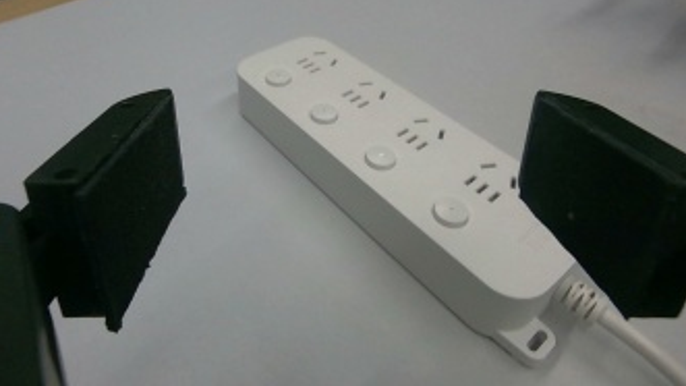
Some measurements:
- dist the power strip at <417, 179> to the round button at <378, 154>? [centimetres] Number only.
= 2
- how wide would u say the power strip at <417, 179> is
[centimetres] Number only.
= 7
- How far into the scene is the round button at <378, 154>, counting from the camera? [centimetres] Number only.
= 22
